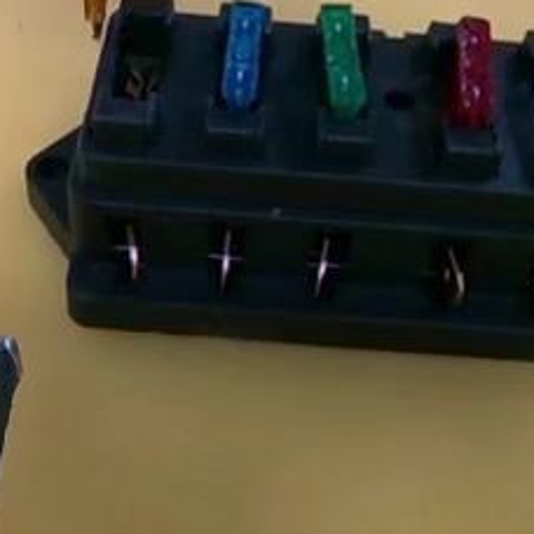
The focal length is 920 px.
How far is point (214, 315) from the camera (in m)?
0.139
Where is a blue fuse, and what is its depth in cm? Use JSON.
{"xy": [249, 17], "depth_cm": 13.9}
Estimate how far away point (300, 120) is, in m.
0.134
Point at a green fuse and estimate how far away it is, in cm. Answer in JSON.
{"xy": [336, 17], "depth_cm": 13.9}
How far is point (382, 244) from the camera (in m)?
0.134
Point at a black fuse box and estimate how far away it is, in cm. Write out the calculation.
Location: (275, 221)
Edge pixels: (360, 346), (386, 35)
Apparent span = sqrt((386 - 360)^2 + (346 - 35)^2) = 312 px
True span ≈ 4.9 cm
Depth = focal length * true span / apparent span = 920 * 4.9 / 312 = 14.4 cm
